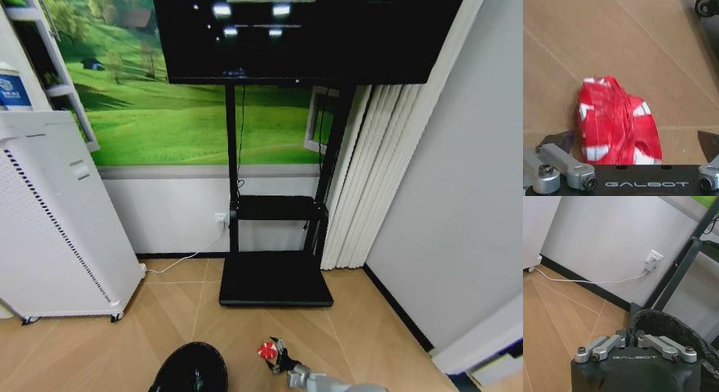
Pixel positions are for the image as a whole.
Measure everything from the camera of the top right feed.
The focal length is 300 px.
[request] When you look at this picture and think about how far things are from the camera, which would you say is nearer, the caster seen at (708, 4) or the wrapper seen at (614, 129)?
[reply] The wrapper
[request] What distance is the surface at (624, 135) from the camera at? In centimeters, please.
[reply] 22.4cm
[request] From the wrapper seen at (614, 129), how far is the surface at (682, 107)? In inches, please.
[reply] 5.8in
